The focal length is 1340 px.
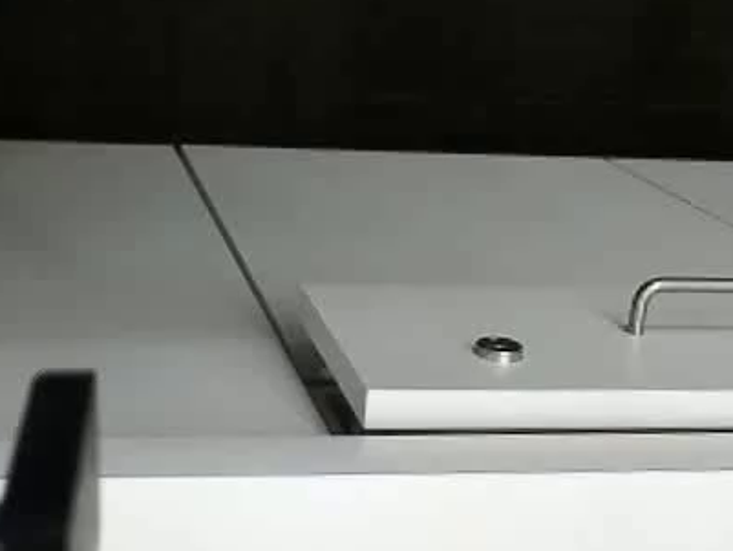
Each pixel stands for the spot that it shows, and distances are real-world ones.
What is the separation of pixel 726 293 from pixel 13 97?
2.716ft

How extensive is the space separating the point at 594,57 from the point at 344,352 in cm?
93.8

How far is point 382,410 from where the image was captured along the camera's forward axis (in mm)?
618

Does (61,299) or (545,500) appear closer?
(545,500)

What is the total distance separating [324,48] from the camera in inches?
55.79

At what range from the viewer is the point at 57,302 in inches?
31.36

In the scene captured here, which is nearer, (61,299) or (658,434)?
(658,434)

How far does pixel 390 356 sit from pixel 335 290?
101 millimetres

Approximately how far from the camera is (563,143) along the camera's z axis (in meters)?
1.53

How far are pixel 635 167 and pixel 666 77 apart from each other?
0.18m

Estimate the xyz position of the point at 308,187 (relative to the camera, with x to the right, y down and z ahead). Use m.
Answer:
(-0.053, -0.077, 1.176)

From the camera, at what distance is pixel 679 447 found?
0.62m

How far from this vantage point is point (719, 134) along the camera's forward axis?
158.5cm

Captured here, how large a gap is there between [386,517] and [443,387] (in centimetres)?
7.7

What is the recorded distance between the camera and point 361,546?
1.894 ft

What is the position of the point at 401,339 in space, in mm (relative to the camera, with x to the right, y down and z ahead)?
(16, 32, 677)

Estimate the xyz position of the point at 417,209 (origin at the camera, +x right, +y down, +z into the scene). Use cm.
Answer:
(4.0, -5.5, 112.8)

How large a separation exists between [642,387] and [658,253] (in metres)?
0.41

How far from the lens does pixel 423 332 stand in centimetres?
69.2

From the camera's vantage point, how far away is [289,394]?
0.68 metres
